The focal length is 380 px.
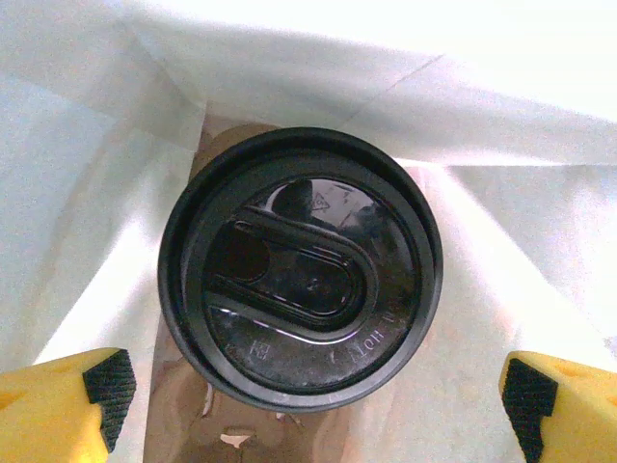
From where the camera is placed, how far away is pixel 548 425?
0.075 metres

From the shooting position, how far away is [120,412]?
3.54 inches

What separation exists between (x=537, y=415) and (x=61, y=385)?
0.096m

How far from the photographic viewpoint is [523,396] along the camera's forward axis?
0.083 meters

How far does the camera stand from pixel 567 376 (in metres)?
0.074

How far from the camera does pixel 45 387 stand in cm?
7.0

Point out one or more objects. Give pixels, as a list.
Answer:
- takeout coffee [301, 280]
- white-lined paper bag [290, 78]

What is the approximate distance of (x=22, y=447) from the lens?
0.061 metres

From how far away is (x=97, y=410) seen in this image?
0.080 m

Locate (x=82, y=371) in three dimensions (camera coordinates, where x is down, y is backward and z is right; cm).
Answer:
(2.9, -7.6, -4.6)

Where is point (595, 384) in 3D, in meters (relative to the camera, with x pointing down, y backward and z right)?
(0.029, -0.070, 0.054)

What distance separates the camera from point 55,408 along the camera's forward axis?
0.223ft
